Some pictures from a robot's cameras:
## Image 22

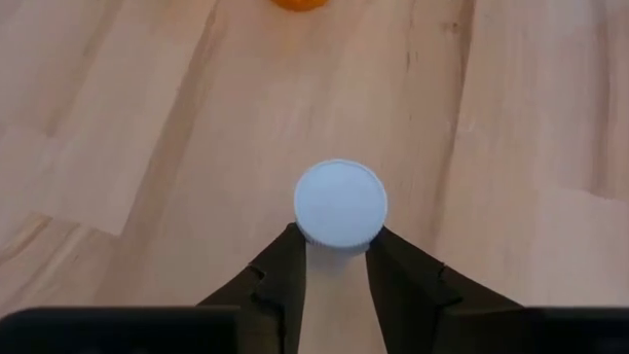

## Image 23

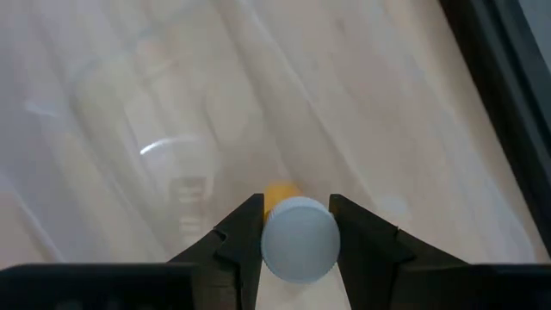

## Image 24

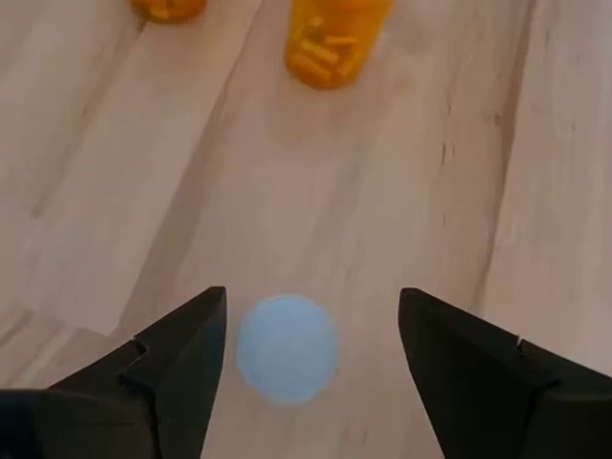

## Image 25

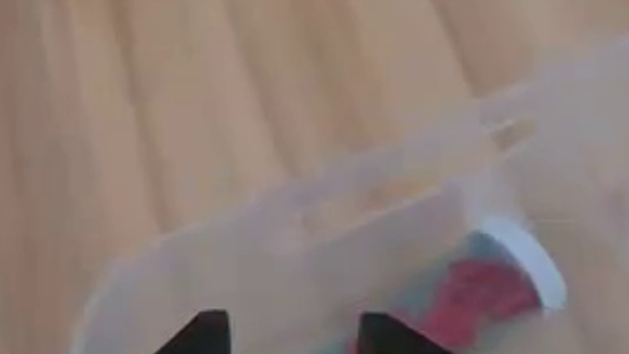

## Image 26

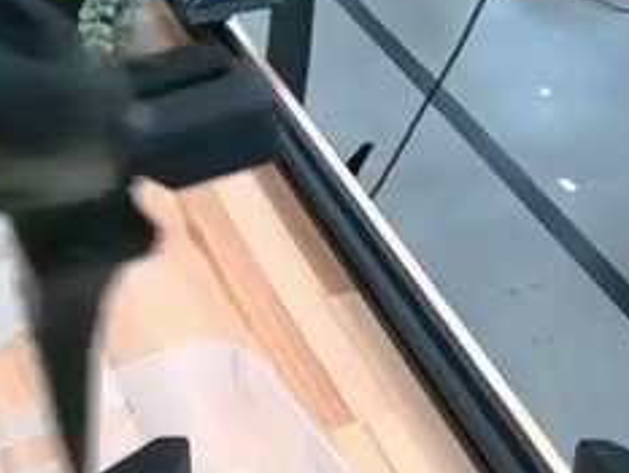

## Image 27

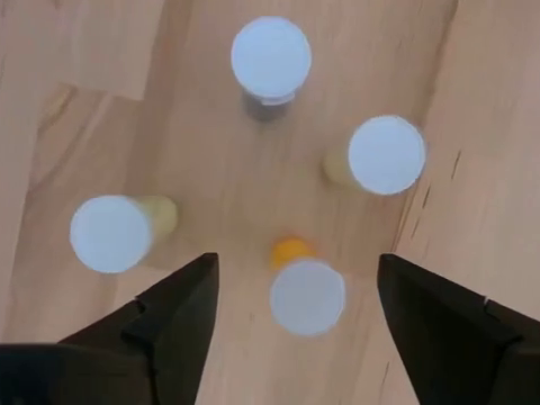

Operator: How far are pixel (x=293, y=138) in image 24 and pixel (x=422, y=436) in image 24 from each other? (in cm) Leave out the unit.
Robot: 13.4
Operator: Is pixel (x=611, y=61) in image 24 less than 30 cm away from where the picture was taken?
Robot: Yes
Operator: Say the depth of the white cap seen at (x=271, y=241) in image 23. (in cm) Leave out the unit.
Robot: 8.7
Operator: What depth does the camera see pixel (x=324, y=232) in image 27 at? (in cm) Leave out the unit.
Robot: 18.6
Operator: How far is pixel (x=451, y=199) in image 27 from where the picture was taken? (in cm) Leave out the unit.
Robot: 18.7
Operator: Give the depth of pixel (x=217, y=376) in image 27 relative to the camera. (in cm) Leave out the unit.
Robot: 18.9
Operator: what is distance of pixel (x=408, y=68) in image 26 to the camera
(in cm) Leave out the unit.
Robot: 233.5
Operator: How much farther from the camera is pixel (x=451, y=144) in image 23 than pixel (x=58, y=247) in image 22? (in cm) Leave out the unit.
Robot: 3.7
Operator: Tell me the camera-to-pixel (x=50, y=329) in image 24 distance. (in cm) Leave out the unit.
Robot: 15.0
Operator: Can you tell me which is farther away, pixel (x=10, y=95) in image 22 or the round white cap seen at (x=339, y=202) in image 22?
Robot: pixel (x=10, y=95) in image 22
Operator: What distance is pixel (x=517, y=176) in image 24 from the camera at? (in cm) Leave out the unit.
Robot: 20.2
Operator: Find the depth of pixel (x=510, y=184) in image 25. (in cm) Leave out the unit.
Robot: 21.4
